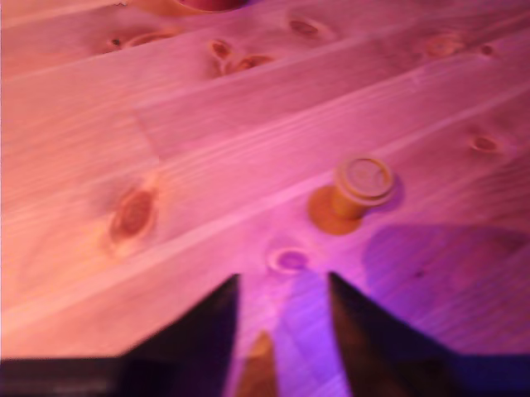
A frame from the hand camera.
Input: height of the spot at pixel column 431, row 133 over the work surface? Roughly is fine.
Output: roughly 0 centimetres
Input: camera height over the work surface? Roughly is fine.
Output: roughly 18 centimetres
